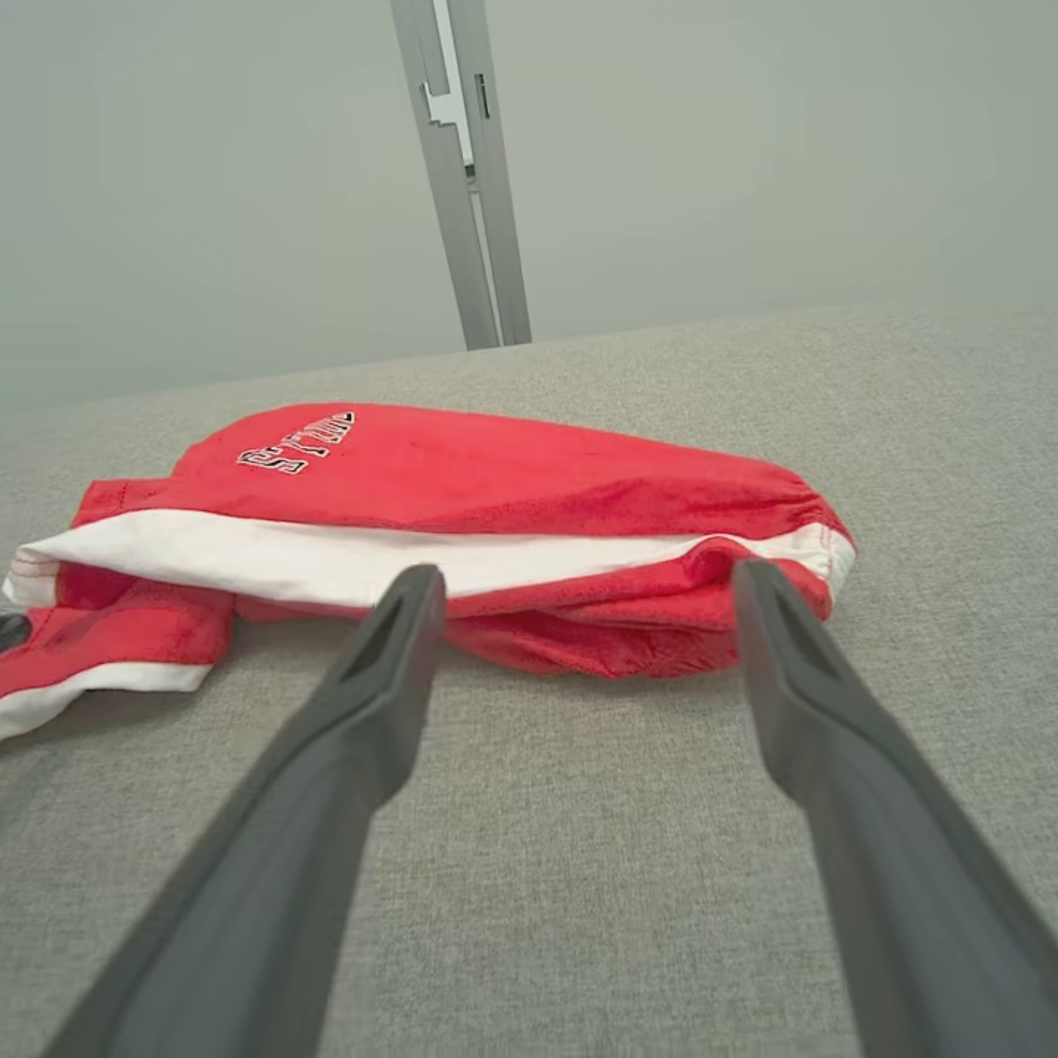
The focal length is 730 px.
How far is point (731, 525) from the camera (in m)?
0.23
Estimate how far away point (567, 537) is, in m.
0.24
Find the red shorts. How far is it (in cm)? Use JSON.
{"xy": [506, 478], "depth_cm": 26.4}
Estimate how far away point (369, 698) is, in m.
0.08
